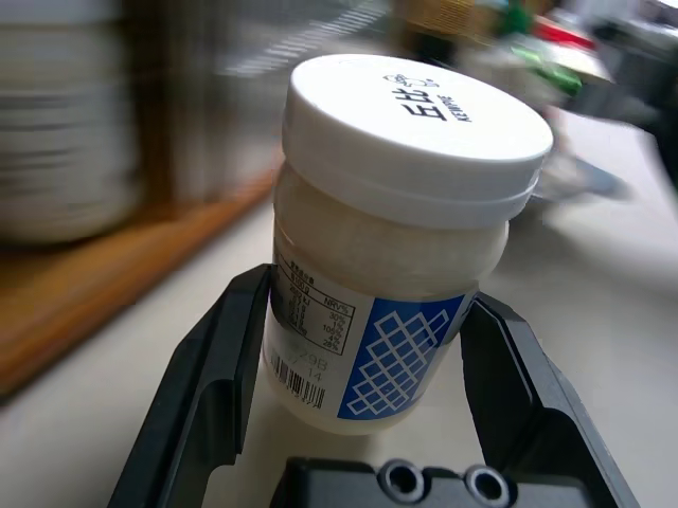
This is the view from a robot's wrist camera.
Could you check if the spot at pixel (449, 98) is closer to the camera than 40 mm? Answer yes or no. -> No
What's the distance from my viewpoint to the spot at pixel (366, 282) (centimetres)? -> 8.0 cm
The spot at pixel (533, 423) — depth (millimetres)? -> 74 mm
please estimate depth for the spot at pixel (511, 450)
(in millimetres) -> 79 mm
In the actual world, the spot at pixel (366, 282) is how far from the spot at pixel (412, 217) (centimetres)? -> 1.7 cm
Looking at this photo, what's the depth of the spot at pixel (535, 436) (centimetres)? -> 7.5 cm
